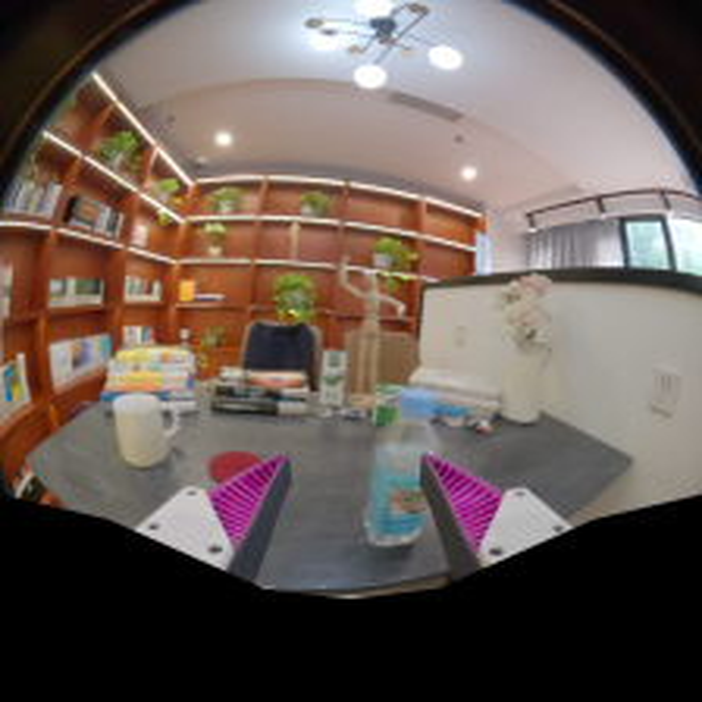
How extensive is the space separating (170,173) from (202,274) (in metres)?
1.146

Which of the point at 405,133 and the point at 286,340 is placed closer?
the point at 286,340

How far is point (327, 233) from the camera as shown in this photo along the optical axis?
8.185 ft

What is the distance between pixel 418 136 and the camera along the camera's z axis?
1.650 m

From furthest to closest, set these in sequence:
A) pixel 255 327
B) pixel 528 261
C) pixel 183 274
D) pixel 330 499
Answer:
pixel 528 261 → pixel 183 274 → pixel 255 327 → pixel 330 499

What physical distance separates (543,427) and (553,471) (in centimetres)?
24.4

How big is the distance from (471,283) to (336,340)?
5.644 feet

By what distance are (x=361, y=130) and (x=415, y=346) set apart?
1.772m

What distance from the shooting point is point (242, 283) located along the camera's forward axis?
7.988 ft

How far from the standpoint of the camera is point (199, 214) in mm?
2059

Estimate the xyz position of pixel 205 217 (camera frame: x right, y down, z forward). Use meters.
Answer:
(-1.391, -1.242, 2.086)

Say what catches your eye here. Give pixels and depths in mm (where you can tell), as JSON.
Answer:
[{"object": "white mug", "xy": [142, 430], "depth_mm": 277}, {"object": "clear plastic water bottle", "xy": [396, 481]}, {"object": "dark grey table", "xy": [314, 540], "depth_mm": 235}, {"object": "branched lamp", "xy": [374, 39]}, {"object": "white partition", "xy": [597, 340]}]

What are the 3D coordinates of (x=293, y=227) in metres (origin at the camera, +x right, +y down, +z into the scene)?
(-0.566, -1.159, 2.374)

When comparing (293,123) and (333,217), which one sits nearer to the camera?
(293,123)

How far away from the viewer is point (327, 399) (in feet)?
2.132

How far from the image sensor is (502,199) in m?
2.342

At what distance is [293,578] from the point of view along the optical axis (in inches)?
6.93

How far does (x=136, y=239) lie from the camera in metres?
1.506
